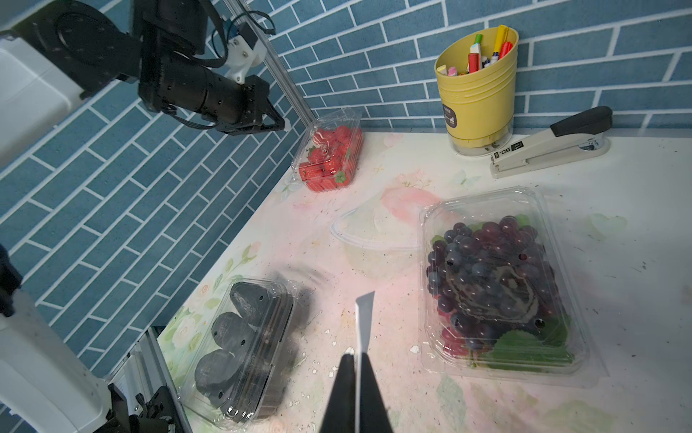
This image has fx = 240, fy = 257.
Operator: Does pixel <221, 380> fall at a range of less than 680 mm from the camera?
Robot: Yes.
Operator: Does pixel <310, 227> fall at a range of less than 1000 mm from the camera?
Robot: Yes.
Operator: Does pixel <563, 140> fall at a range of less than 260 mm from the camera?
Robot: No.
Operator: Does pixel <470, 36> fall at a range of less than 300 mm from the camera?
Robot: No.
Operator: Does pixel <149, 40> fall at a range of less than 170 mm from the camera?
Robot: No.
Operator: Does pixel <546, 40> fall at a range of less than 200 mm from the camera?
Robot: No.
